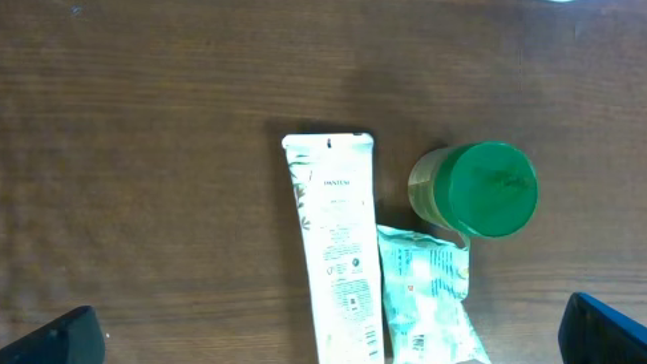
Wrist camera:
Between point column 315, row 44 and point column 518, row 141, what's the distance (cm)?
about 19.9 centimetres
What's the distance between point column 555, row 158 and point column 156, row 223 (cm)?
about 35.1 centimetres
In this image, is point column 269, row 136 over 50 centimetres away from the camera?
no
Checking: how far is point column 156, row 223 from my camera right now (cm)?
about 34.1 centimetres
